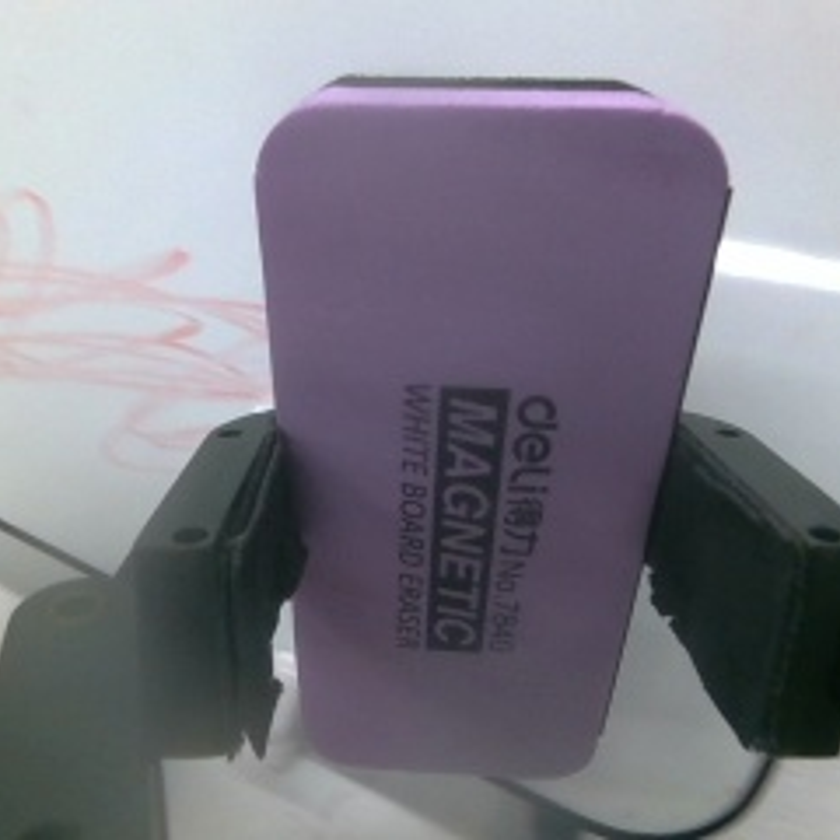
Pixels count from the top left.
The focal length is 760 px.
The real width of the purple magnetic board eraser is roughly 45 millimetres.
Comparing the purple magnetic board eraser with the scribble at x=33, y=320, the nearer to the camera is the purple magnetic board eraser.
